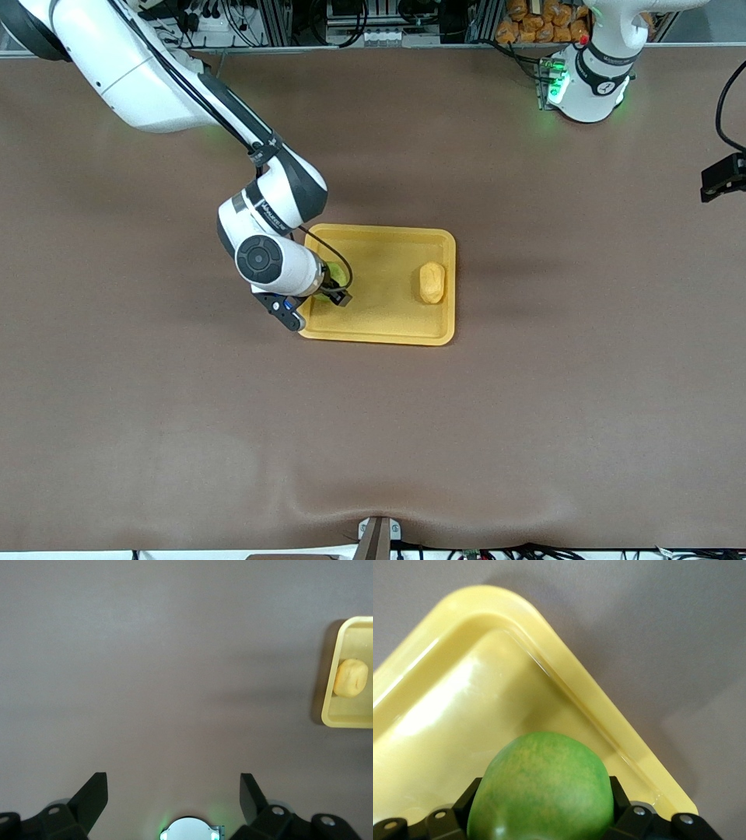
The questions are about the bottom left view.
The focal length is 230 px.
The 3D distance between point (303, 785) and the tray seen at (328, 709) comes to 24.1 centimetres.
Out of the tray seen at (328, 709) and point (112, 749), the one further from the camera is point (112, 749).
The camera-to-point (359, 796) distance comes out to 64.7 centimetres.
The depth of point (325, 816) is 10.0 centimetres.
